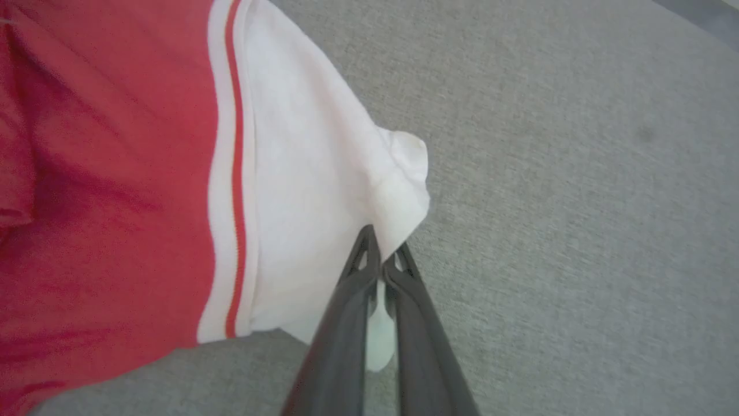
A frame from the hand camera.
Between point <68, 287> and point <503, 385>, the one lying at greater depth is point <503, 385>.
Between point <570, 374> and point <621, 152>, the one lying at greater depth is point <621, 152>.
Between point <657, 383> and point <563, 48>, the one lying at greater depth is point <563, 48>.
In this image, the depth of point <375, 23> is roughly 5.7 inches.
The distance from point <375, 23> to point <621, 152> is 5.8 inches.
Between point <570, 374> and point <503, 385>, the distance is 1.3 inches.
